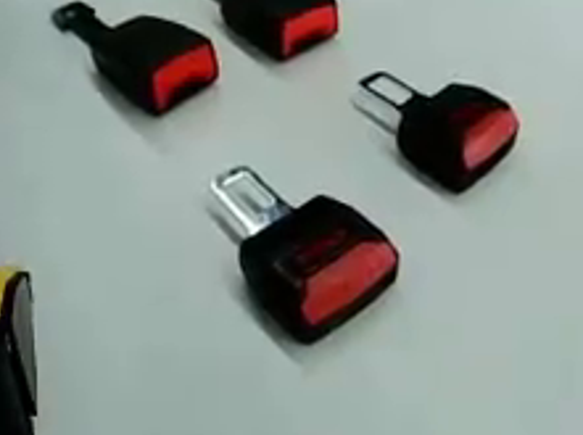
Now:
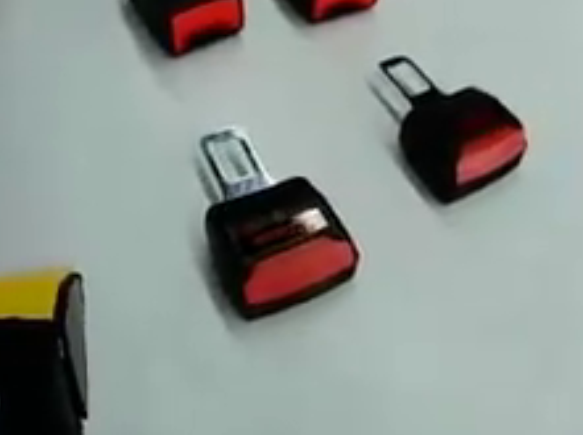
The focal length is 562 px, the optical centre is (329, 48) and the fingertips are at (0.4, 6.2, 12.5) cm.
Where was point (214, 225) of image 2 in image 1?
[252, 258]
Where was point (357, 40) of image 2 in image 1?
[331, 66]
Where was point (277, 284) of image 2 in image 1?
[331, 299]
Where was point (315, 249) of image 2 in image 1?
[359, 256]
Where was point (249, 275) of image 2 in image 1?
[304, 296]
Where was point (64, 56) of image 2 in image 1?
[45, 134]
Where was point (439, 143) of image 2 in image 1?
[439, 140]
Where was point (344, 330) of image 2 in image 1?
[401, 328]
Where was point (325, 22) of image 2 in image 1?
[295, 56]
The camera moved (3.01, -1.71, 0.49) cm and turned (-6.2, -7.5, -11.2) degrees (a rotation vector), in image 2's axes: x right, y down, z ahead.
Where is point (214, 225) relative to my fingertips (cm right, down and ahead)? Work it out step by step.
In image 1: (252, 258)
Lens distortion: noticeable, but triangulation still works here
With the camera's turn undone = (252, 258) rotated by (6.2, 7.5, 11.2) degrees = (295, 178)
Parallax in x = 295 - 214 = 81 px
Pixels from centre = 295 - 329 = -34 px
Depth = (focal length · move right - pixels from centre · move ahead) / parallax = (562 · 3.01 - (-34) · 0.49) / 81 = (1691.62 - (-16.66)) / 81 = 1708.28 / 81 = 21.1 cm
Right of the camera ≈ -4.5 cm
Down from the camera ≈ 7.0 cm
Offset = (right, down, depth) - fingertips = (-4.5, 7.0, 21.1) - (0.4, 6.2, 12.5) = (-4.9, 0.8, 8.6) cm
Would closing now pinch that exact spot? no
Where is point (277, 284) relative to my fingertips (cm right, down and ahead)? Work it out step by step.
In image 1: (331, 299)
Lens distortion: noticeable, but triangulation still works here
With the camera's turn undone = (331, 299) rotated by (6.2, 7.5, 11.2) degrees = (362, 233)
Parallax in x = 362 - 277 = 85 px
Pixels from centre = 362 - 329 = 33 px
Depth = (focal length · move right - pixels from centre · move ahead) / parallax = (562 · 3.01 - 33 · 0.49) / 85 = (1691.62 - 16.17) / 85 = 1675.45 / 85 = 19.7 cm
Right of the camera ≈ -2.0 cm
Down from the camera ≈ 8.8 cm
Offset = (right, down, depth) - fingertips = (-2.0, 8.8, 19.7) - (0.4, 6.2, 12.5) = (-2.4, 2.6, 7.2) cm
Would closing now pinch that exact spot? no
